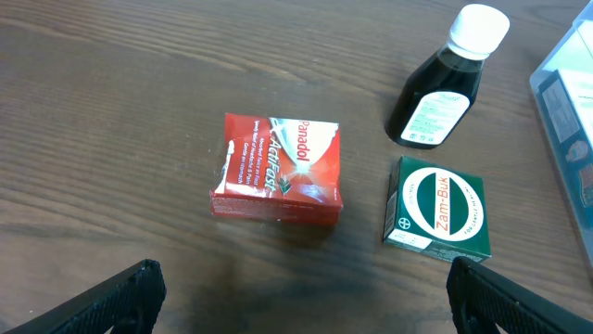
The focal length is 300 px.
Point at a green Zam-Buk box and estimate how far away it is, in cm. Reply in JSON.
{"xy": [435, 213], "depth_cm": 19.8}
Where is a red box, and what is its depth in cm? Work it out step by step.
Pixel: (279, 186)
Opposite edges: (225, 165), (338, 174)
Size in the image = sqrt((338 - 225)^2 + (174 - 165)^2) = 113 px
Actual size ≈ 7.5 cm
Depth = focal length * actual size / size in the image = 300 * 7.5 / 113 = 19.9 cm
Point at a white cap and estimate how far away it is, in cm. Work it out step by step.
Pixel: (480, 26)
Opposite edges: (456, 19), (498, 44)
Size in the image = sqrt((498 - 456)^2 + (44 - 19)^2) = 49 px
Actual size ≈ 2.9 cm
Depth = focal length * actual size / size in the image = 300 * 2.9 / 49 = 17.8 cm
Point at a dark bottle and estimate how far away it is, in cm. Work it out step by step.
Pixel: (439, 92)
Opposite edges: (426, 60), (476, 98)
Size in the image = sqrt((476 - 426)^2 + (98 - 60)^2) = 63 px
Actual size ≈ 4.5 cm
Depth = focal length * actual size / size in the image = 300 * 4.5 / 63 = 21.4 cm
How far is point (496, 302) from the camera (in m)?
0.073
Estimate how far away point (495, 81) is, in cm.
32.8
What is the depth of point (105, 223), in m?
0.199
